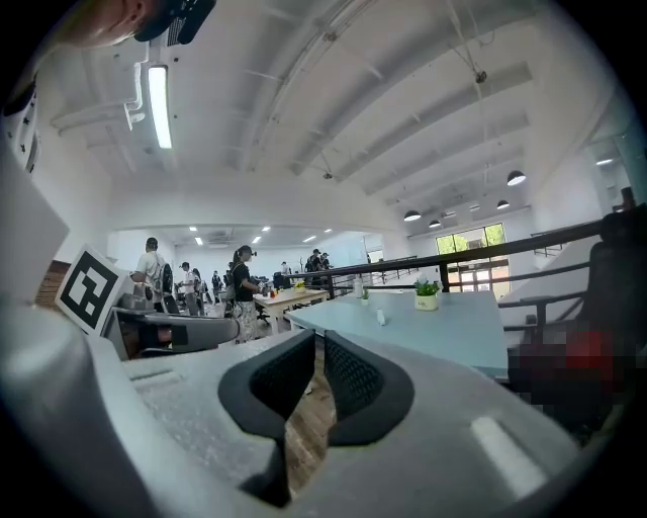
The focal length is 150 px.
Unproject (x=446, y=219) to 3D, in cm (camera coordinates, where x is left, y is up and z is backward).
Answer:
(-488.8, 145.6, -488.7)

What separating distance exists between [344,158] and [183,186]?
12.172 ft

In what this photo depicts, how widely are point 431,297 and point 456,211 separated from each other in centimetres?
621.8

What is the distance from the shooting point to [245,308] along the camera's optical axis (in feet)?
6.634

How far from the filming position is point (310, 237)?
19.398ft

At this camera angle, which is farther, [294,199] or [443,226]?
[443,226]

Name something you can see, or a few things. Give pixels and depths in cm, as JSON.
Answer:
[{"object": "wooden desk", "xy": [294, 296], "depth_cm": 178.9}, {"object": "plant", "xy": [426, 290], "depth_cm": 69.9}]

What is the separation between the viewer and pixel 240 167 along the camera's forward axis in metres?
2.914

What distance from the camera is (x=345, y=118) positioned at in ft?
7.118

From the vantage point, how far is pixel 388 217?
5.498 m

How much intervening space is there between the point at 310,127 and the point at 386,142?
1.770 meters

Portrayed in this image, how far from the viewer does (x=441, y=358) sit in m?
0.317

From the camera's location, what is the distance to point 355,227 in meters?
4.568

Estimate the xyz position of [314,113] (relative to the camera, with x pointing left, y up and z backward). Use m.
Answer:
(0.085, 2.468, -2.093)

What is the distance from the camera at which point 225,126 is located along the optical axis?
190.0 centimetres

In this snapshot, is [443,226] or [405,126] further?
[443,226]

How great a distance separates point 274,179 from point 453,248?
668.1cm
